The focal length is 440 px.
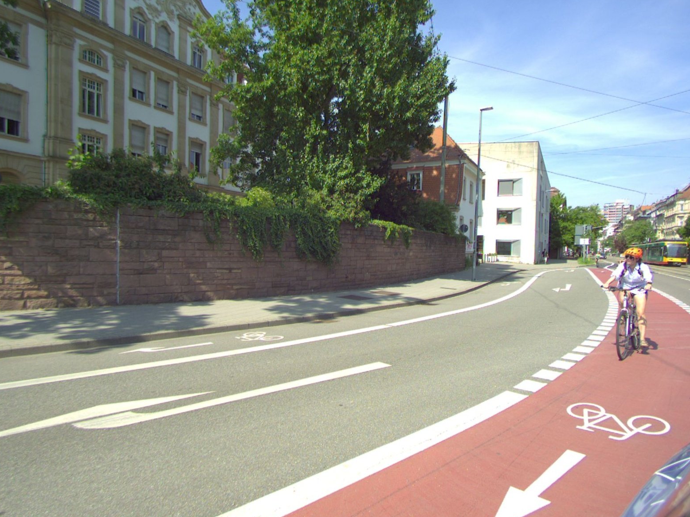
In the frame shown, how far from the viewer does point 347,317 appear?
416 inches

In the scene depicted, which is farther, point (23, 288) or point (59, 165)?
point (59, 165)

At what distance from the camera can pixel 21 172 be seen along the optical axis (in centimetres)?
2526

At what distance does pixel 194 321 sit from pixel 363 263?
28.8ft

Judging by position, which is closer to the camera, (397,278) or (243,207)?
(243,207)

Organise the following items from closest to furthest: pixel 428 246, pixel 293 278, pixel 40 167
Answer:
pixel 293 278 → pixel 428 246 → pixel 40 167

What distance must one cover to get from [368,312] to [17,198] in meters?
8.38

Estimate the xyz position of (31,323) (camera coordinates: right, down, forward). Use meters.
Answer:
(-5.76, 1.15, 7.73)

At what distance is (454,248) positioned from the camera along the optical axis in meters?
28.7

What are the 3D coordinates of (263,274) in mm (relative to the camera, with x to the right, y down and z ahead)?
(-2387, 462, 12651)

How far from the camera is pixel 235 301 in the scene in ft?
37.5

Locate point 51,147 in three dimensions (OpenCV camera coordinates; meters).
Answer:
(-18.23, -6.64, 26.20)

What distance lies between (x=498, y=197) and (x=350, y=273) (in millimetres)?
42086

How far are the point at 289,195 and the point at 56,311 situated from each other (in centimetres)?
1200

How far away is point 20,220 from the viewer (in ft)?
28.9

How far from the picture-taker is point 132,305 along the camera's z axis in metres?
10.0

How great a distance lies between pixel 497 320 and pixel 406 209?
13.7 metres

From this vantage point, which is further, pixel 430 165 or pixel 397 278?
pixel 430 165

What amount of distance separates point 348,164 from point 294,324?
37.6 ft

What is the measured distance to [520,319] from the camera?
1057 centimetres

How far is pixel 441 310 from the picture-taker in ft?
40.1

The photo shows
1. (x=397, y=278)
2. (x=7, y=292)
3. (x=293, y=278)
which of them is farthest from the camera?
(x=397, y=278)

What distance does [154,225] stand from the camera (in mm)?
10461
